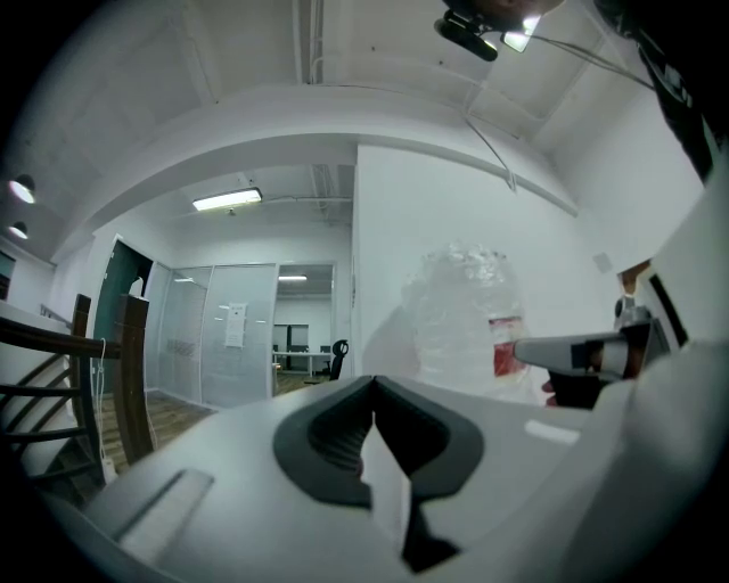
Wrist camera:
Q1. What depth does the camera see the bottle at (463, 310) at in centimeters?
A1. 27 cm

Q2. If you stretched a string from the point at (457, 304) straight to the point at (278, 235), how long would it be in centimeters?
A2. 298 cm

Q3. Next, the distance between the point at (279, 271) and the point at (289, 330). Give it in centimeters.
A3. 270 cm

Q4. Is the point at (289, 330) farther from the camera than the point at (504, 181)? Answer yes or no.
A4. yes

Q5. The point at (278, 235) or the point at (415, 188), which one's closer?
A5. the point at (415, 188)

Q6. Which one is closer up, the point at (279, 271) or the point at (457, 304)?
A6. the point at (457, 304)

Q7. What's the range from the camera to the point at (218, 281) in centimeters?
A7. 223 cm

